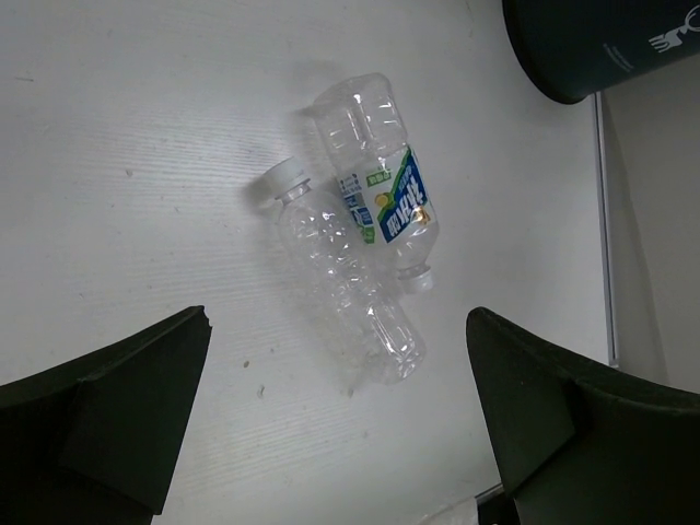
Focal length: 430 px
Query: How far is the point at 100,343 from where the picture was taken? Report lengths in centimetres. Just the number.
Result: 29.9
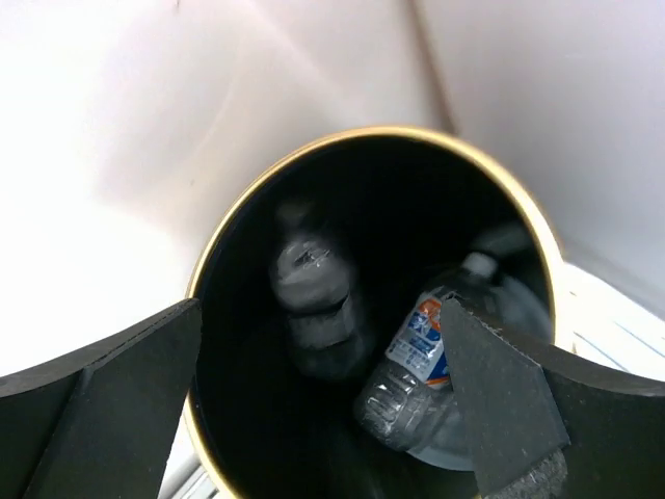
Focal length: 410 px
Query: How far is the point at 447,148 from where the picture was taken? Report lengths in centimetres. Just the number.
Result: 21.6
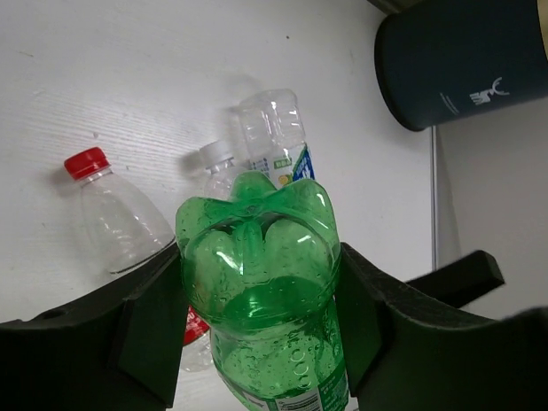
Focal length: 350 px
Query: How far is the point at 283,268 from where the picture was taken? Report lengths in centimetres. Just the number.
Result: 11.4
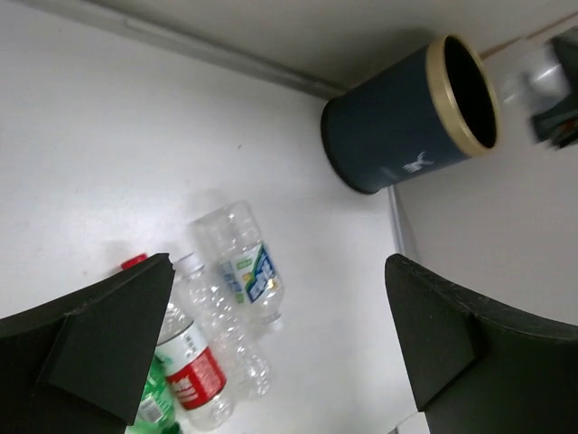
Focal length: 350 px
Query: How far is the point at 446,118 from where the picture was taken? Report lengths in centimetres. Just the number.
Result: 55.9
